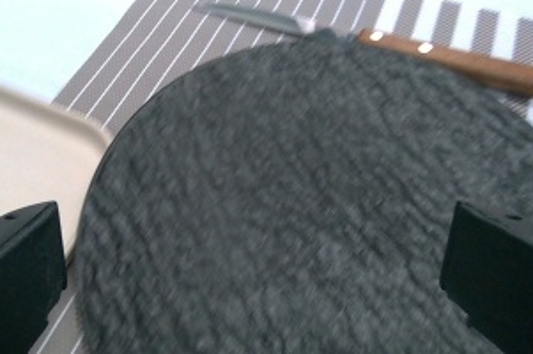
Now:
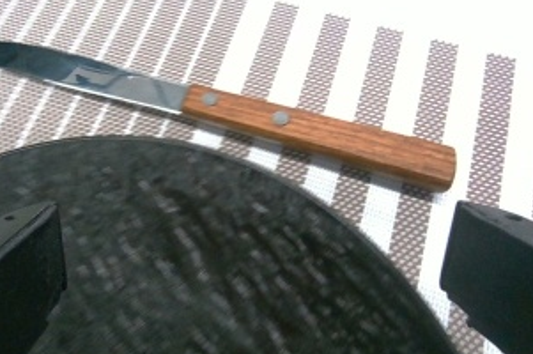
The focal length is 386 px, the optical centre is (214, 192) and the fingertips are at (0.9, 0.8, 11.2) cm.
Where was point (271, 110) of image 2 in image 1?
[418, 44]
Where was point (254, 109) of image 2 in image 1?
[406, 43]
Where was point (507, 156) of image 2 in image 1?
out of view
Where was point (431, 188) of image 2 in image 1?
[529, 91]
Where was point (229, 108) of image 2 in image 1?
[389, 43]
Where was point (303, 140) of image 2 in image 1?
[440, 61]
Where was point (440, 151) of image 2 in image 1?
out of view
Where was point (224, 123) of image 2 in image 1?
[387, 50]
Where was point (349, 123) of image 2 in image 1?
[470, 52]
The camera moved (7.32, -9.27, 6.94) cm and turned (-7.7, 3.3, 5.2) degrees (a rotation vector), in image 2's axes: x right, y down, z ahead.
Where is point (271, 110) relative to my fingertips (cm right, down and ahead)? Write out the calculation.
In image 1: (418, 44)
Lens distortion: small
Corrected for the turn = (418, 44) rotated by (7.7, -3.3, -5.2) degrees = (386, -32)
Disparity in y = -32 - 110 = -142 px
Pixels from centre = -32 - 192 = -224 px
Depth = (focal length * move down - pixels from centre * move ahead) / disparity = (386 * (-9.27) - (-224) * 6.94) / (-142) = (-3578.22 - (-1554.56)) / (-142) = -2023.66 / (-142) = 14.3 cm
Right of the camera = (x - centre x) * depth / focal length = (271 - 214) * 14.3 / 386 = 2.1 cm
Down from the camera = (y - centre y) * depth / focal length = (110 - 192) * 14.3 / 386 = -3.0 cm
Offset = (right, down, depth) - fingertips = (2.1, -3.0, 14.3) - (0.9, 0.8, 11.2) = (1.2, -3.8, 3.1) cm
Is that point where the fingertips would close? no
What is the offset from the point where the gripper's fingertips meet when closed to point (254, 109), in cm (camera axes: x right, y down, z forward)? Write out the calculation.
In image 1: (406, 43)
Lens distortion: small
Corrected for the turn = (406, 43) rotated by (7.7, -3.3, -5.2) degrees = (374, -32)
Disparity in y = -32 - 109 = -141 px
Pixels from centre = -32 - 192 = -224 px
Depth = (focal length * move down - pixels from centre * move ahead) / disparity = (386 * (-9.27) - (-224) * 6.94) / (-141) = (-3578.22 - (-1554.56)) / (-141) = -2023.66 / (-141) = 14.4 cm
Right of the camera = (x - centre x) * depth / focal length = (254 - 214) * 14.4 / 386 = 1.5 cm
Down from the camera = (y - centre y) * depth / focal length = (109 - 192) * 14.4 / 386 = -3.1 cm
Offset = (right, down, depth) - fingertips = (1.5, -3.1, 14.4) - (0.9, 0.8, 11.2) = (0.6, -3.9, 3.2) cm
Is that point where the fingertips would close? no
